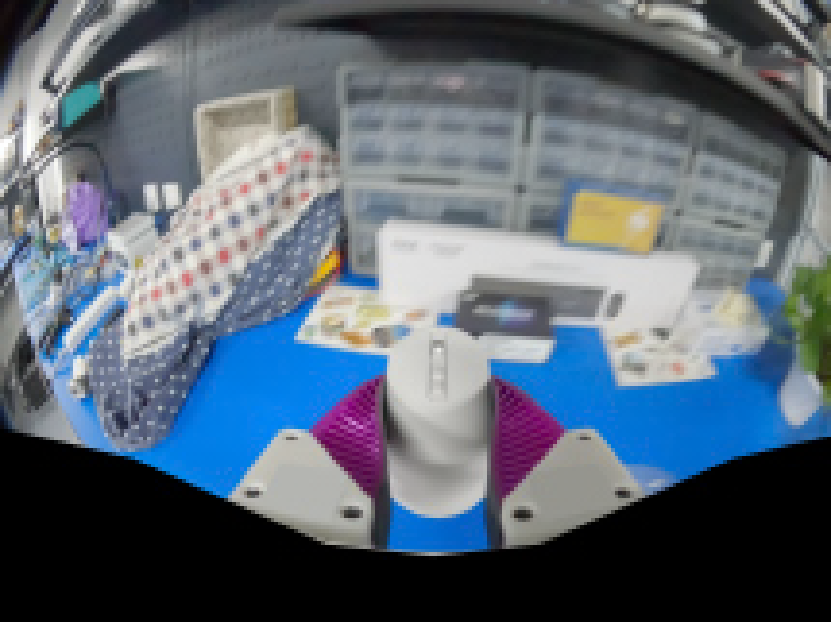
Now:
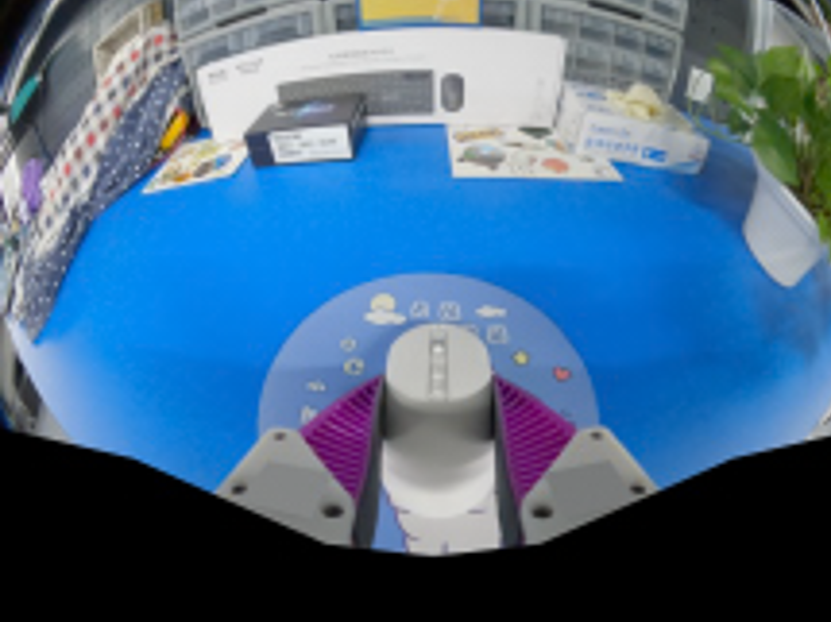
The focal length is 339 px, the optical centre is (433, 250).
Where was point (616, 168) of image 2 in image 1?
[712, 363]
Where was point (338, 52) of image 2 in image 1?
[537, 261]
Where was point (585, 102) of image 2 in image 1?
[703, 317]
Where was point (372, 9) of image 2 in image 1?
[577, 231]
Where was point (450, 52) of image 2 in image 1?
[623, 274]
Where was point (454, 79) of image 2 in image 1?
[618, 295]
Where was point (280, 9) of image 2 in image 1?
[474, 189]
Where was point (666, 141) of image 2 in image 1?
[745, 338]
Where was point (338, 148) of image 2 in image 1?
[536, 356]
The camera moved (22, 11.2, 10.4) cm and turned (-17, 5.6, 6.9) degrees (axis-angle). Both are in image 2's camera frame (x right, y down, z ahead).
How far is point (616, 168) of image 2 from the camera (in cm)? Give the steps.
Same point in image 1: (712, 363)
Lens distortion: too large to triangulate
Depth by eye ≈ 38.1 cm
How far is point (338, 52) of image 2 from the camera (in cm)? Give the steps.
Same point in image 1: (537, 261)
Lens distortion: too large to triangulate
Depth by eye ≈ 36.8 cm
